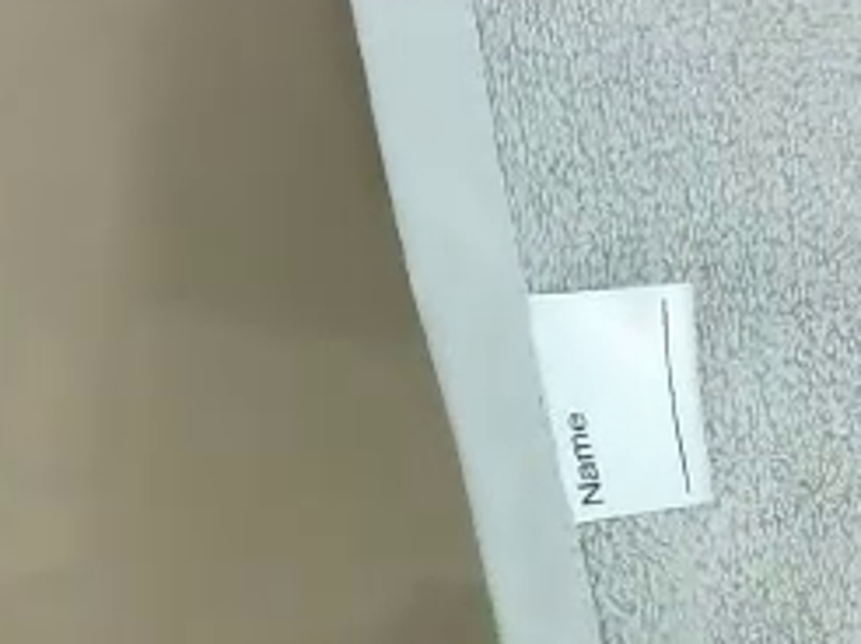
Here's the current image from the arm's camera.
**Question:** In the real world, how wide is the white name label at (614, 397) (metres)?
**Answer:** Around 0.03 m across.

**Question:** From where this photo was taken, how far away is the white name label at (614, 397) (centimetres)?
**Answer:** Roughly 21 cm.

